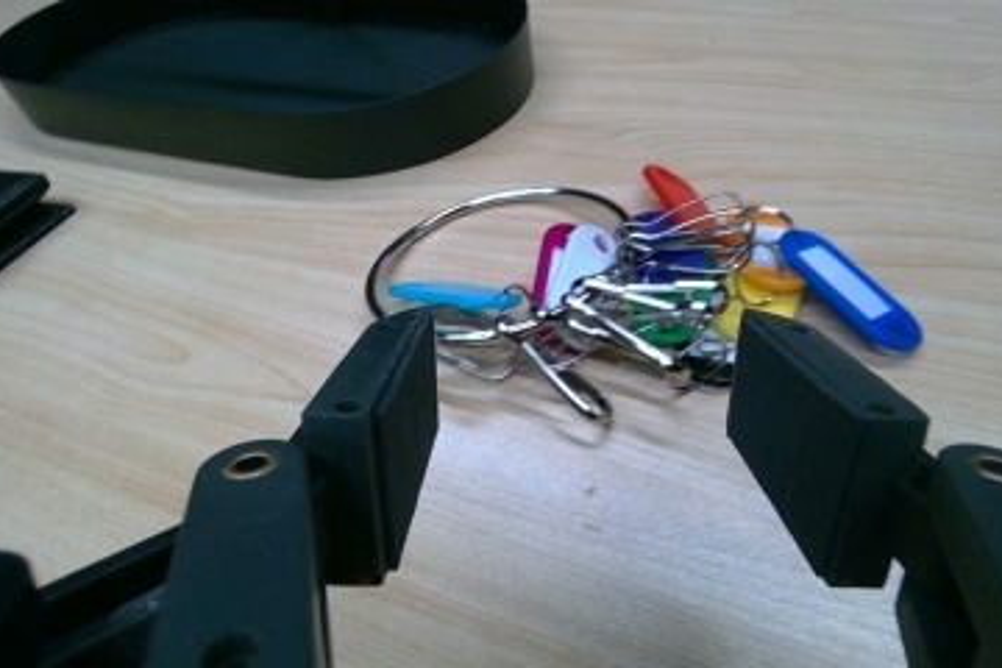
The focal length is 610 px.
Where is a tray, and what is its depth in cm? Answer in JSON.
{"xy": [296, 134], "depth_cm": 23.5}
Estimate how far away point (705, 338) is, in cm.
16.3
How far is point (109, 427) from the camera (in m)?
0.17
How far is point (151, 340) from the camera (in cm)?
19.6
